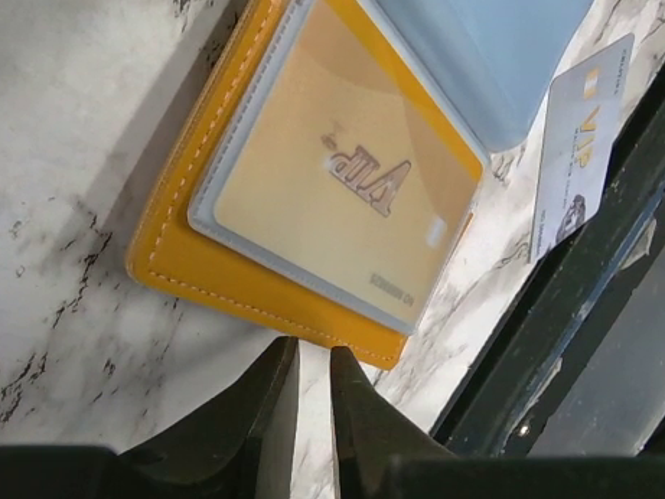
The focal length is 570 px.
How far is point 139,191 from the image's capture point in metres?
0.117

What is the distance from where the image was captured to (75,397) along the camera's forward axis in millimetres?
128

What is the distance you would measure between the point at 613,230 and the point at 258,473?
0.281 metres

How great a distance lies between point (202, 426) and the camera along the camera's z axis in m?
0.087

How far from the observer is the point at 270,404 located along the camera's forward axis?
0.319 feet

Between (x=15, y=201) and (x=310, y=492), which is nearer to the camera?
(x=15, y=201)

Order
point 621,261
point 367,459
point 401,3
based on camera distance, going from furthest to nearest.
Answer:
point 621,261
point 401,3
point 367,459

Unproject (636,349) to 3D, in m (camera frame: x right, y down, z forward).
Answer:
(0.249, 0.082, 0.454)

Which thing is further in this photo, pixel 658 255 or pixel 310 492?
pixel 658 255

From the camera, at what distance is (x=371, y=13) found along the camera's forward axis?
12.3 cm

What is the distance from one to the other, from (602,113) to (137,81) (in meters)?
0.197

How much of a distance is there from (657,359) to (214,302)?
52.9 cm

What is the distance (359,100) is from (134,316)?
0.071 meters

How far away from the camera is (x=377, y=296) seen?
6.05 inches

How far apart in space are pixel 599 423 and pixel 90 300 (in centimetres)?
48.6

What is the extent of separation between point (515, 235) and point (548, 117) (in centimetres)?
4.9

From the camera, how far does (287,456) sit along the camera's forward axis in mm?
125

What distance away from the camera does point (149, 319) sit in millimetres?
132

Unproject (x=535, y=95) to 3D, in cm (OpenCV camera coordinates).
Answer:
(6.1, -4.6, 17.1)

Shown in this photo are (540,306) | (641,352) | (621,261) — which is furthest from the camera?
(641,352)

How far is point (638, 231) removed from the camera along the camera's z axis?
32.4cm

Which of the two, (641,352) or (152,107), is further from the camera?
(641,352)

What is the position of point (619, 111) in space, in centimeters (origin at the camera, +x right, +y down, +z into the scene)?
(12.4, -5.9, 24.6)
